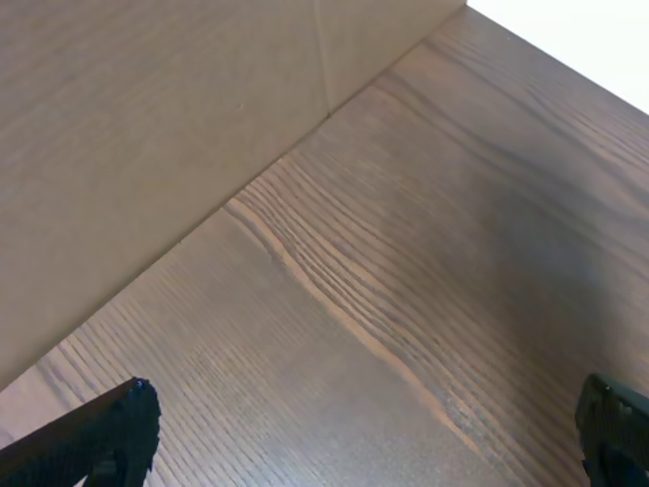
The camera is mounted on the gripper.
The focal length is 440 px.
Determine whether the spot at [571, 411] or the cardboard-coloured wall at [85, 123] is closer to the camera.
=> cardboard-coloured wall at [85, 123]
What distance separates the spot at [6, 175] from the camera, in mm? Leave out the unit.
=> 244
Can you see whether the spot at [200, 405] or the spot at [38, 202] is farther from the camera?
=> spot at [200, 405]
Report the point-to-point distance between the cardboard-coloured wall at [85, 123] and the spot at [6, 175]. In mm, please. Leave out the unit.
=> 48
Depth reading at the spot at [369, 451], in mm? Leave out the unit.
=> 309
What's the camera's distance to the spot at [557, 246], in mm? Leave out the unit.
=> 360
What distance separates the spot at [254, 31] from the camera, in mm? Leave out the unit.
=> 299
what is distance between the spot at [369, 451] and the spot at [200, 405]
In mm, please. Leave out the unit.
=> 128
